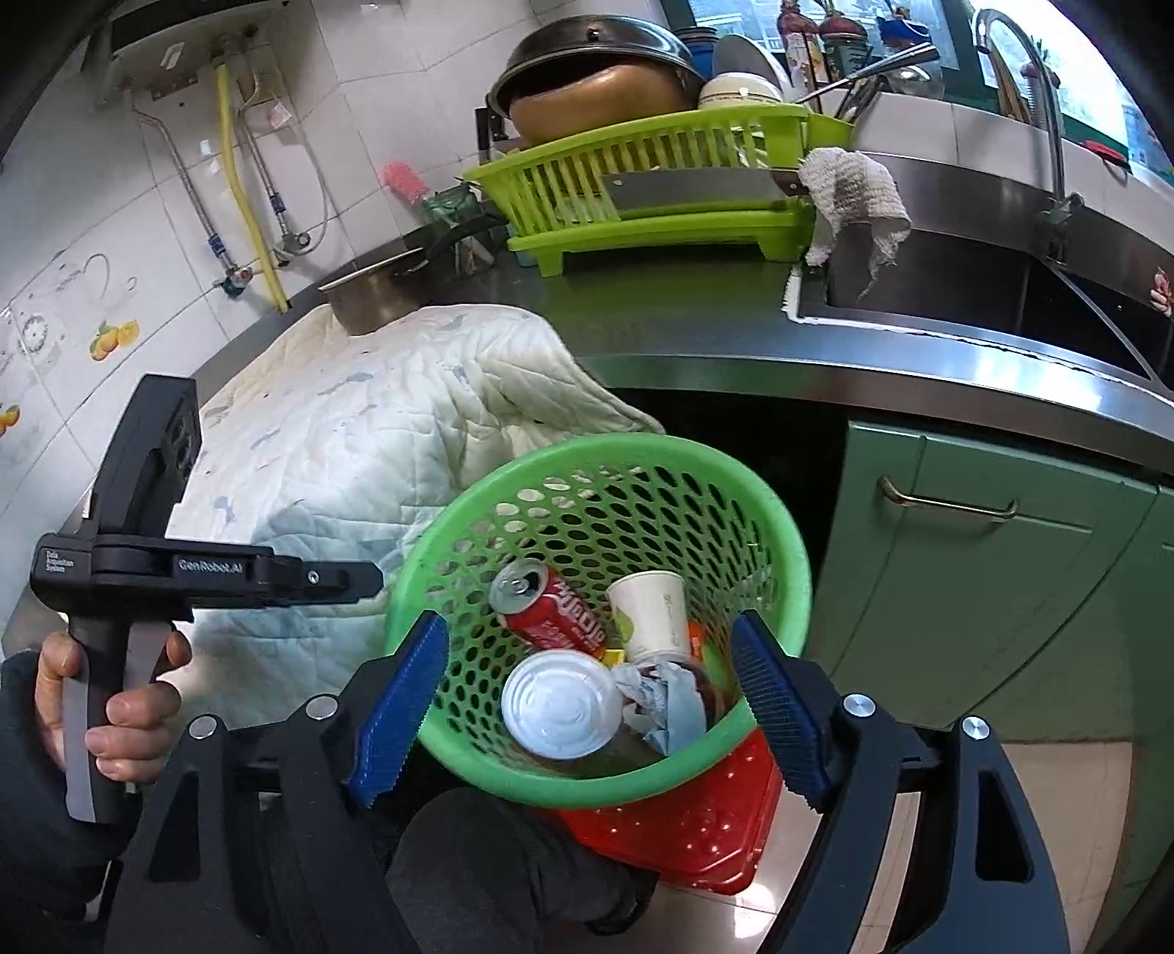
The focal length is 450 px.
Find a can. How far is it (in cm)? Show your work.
Pixel: (532, 597)
Edge pixels: (530, 643), (569, 584)
Size in pixels = √((569 − 530)² + (643 − 584)²) = 71 px
Physical size ≈ 5.7 cm
Depth = focal length × physical size ÷ size in pixels = 450 × 5.7 ÷ 71 = 36.1 cm
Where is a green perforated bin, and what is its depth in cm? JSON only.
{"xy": [605, 508], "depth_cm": 38.9}
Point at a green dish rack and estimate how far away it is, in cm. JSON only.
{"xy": [552, 190], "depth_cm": 44.8}
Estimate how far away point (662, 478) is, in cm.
34.7
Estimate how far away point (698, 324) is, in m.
0.334
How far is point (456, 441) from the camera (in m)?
0.385
